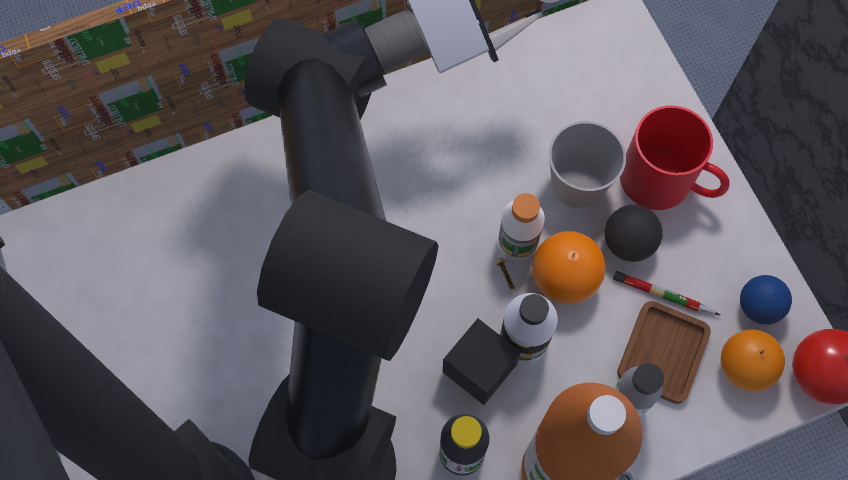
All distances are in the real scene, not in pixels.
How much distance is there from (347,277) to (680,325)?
1.877ft

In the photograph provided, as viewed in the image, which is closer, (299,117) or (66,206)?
(299,117)

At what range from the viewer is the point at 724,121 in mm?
1950

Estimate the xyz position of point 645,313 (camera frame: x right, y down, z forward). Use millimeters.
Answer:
(256, 85, 1186)

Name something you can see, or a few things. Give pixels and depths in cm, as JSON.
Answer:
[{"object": "marker", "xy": [662, 293], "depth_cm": 119.6}]

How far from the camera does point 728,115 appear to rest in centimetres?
192.5

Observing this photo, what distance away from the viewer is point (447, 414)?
1156 mm

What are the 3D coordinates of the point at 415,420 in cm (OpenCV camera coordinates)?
(-1.0, 20.3, 115.4)

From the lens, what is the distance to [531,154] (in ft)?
4.175

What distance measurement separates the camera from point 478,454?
104.5 cm

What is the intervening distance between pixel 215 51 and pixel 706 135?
60.1cm

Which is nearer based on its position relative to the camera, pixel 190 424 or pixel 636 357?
pixel 190 424

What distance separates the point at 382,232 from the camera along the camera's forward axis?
76.5 centimetres

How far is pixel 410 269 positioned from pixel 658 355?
0.526m

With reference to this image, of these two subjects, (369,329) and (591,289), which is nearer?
(369,329)

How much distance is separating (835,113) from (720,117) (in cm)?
38.0

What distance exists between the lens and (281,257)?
0.753 metres

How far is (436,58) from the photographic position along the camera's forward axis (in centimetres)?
108.6
